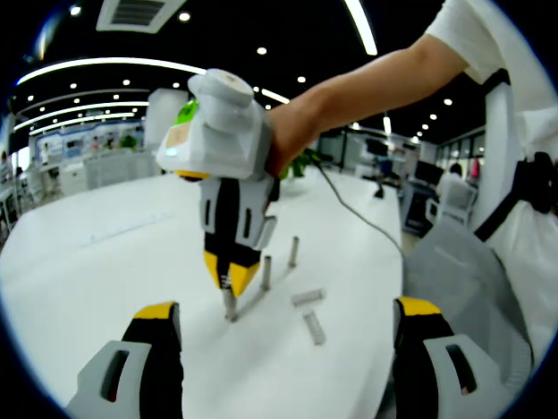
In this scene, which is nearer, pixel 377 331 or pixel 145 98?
pixel 377 331

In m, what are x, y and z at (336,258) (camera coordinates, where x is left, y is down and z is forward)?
(-0.121, 0.102, 0.377)

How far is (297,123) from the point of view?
15.9 centimetres

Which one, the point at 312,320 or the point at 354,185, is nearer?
the point at 312,320

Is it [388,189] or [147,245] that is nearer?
[147,245]

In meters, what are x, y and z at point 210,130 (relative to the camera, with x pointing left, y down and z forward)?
(0.042, -0.048, 0.103)

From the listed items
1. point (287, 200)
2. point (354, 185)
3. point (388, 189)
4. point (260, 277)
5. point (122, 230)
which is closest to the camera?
point (260, 277)

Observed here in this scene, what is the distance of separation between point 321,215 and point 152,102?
556.4 centimetres

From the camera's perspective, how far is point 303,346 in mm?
179

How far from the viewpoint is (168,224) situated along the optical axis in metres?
0.422

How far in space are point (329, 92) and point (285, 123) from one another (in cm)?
5.9

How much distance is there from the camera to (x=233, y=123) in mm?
102

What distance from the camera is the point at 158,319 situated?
68 millimetres

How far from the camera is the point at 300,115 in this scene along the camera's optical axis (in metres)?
0.160

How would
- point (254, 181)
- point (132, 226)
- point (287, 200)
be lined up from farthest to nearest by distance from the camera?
point (287, 200), point (132, 226), point (254, 181)

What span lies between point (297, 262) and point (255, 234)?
213mm

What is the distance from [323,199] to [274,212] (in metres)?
0.310

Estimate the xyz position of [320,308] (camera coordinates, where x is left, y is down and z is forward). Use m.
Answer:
(-0.059, 0.142, 0.243)

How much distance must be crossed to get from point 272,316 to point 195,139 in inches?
8.80

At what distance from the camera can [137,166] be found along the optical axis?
0.828 m

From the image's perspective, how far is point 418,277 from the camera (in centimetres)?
29.0

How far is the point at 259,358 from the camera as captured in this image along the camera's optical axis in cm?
15.9

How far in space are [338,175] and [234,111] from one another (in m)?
1.664
